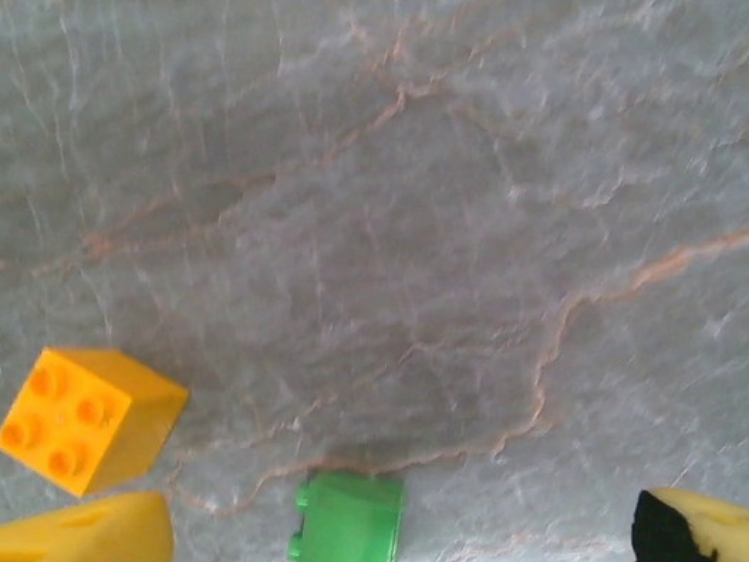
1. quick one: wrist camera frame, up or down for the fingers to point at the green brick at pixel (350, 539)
down
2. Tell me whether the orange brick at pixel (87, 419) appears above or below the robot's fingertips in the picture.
above
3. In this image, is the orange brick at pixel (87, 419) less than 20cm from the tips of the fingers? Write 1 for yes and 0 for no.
1
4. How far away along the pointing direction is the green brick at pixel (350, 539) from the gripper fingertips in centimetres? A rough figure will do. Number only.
4
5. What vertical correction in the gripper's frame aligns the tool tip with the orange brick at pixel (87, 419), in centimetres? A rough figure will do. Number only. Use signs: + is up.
-2
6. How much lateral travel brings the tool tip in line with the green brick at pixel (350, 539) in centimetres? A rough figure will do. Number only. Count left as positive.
+1
